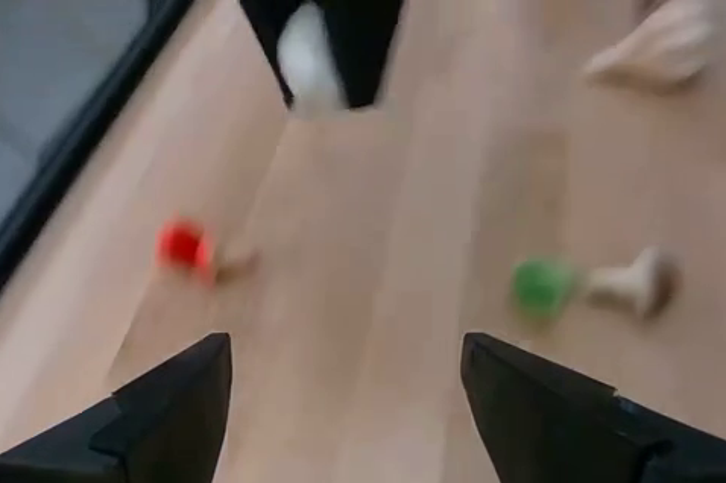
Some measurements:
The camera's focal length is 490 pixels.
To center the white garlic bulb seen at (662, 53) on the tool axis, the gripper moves 198 millimeters right and 82 millimeters up.
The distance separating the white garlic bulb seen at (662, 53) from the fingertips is 305 millimeters.
